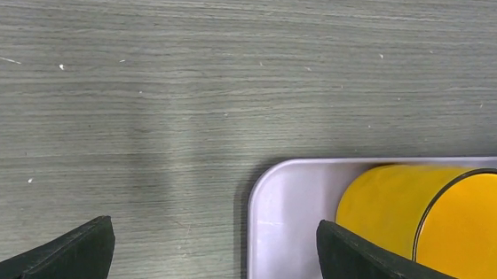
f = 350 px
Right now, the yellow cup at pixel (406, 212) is 11.3 centimeters from the gripper tips.
